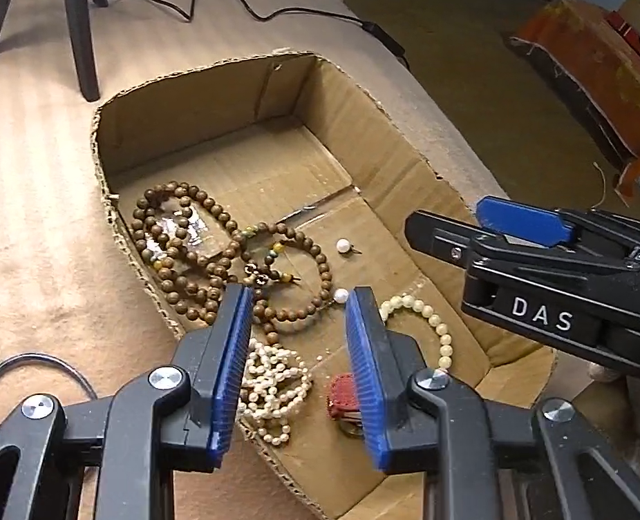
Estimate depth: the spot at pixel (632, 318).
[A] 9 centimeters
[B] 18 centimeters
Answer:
A
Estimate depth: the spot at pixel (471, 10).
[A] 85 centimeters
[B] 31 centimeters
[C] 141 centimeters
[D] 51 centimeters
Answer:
C
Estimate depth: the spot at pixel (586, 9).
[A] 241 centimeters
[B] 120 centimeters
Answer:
B
